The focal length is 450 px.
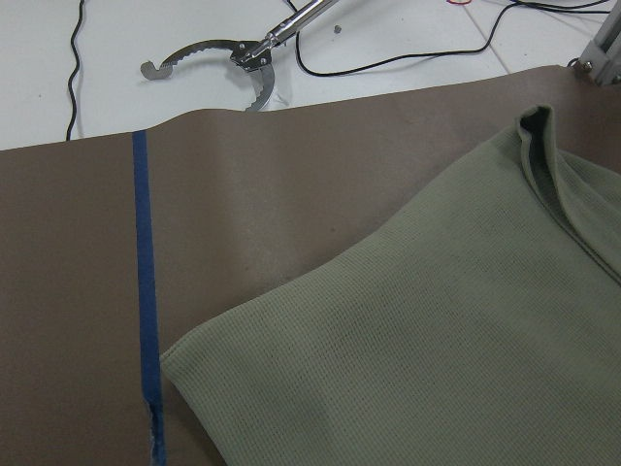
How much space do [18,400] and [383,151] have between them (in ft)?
0.906

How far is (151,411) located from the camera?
24.0cm

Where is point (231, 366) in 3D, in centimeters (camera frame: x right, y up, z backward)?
(-4.4, -7.2, -24.9)

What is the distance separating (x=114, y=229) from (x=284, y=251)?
11.3cm

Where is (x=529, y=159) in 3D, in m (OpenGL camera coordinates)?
(0.154, 0.054, -0.319)

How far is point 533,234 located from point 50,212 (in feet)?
1.060

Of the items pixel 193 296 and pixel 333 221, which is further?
pixel 333 221

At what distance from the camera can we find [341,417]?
238 mm

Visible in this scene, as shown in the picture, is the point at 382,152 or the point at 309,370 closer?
the point at 309,370

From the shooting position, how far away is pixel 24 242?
0.292 metres

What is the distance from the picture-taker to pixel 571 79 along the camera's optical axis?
37.8 cm

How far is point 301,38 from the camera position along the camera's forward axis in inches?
22.34

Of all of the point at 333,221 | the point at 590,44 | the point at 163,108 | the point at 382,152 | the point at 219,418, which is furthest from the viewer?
the point at 163,108

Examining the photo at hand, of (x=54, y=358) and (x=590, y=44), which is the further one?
(x=590, y=44)

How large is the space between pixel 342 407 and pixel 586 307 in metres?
0.161

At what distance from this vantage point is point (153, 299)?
0.272 m

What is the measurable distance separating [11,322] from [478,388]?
0.887 ft

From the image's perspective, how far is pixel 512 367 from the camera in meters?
0.253

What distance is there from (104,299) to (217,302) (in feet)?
0.225

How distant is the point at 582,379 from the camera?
0.814 feet

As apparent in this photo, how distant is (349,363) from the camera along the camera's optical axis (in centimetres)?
25.2

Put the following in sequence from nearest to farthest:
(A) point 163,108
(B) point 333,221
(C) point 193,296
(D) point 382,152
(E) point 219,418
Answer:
(E) point 219,418
(C) point 193,296
(B) point 333,221
(D) point 382,152
(A) point 163,108

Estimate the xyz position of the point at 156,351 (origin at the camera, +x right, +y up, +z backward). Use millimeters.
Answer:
(-88, -66, -256)
